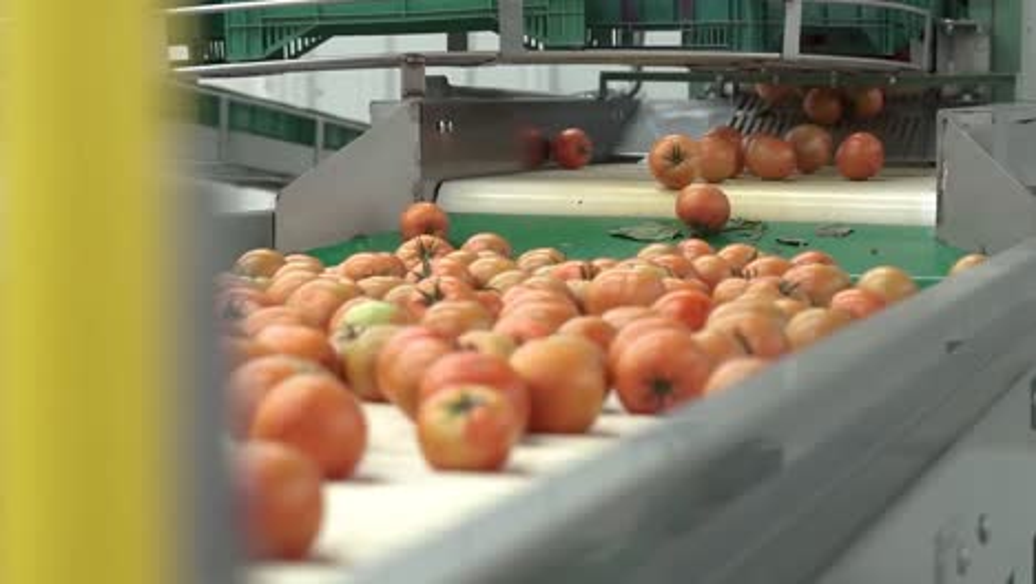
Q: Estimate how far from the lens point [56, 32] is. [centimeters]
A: 124.8cm.
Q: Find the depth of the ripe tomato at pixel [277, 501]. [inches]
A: 61.0in.
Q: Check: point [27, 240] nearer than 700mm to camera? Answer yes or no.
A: No.
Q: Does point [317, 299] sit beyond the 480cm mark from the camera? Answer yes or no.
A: No.
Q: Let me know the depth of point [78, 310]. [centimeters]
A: 125.3cm.
